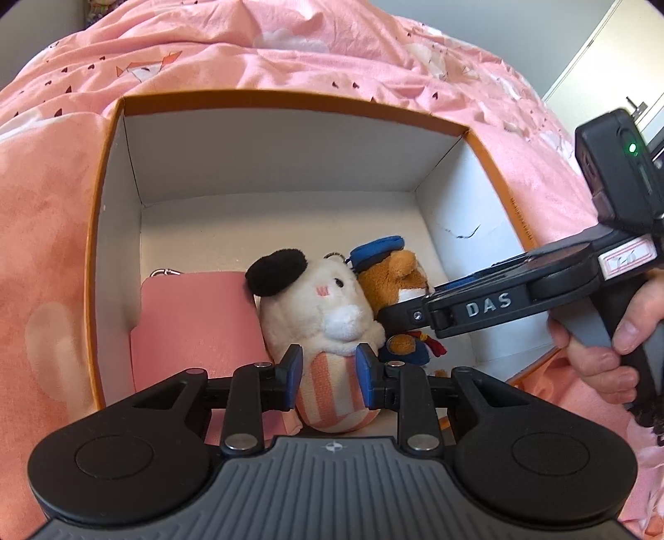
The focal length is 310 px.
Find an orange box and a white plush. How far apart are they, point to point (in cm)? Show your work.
Orange box: pixel (291, 98), depth ≈ 18.2 cm
White plush: pixel (320, 299), depth ≈ 17.2 cm
Offset in the image plane ≈ 13.4 cm
Depth offset = 18.2 - 17.2 = 1.0 cm
Distance = √(offset in the image plane² + depth offset²) = √(13.4² + 1.0²) = 13.4 cm
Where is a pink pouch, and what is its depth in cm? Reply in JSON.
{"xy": [195, 328], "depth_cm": 15.7}
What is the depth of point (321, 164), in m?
0.26
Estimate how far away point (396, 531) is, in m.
0.04
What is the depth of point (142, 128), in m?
0.16
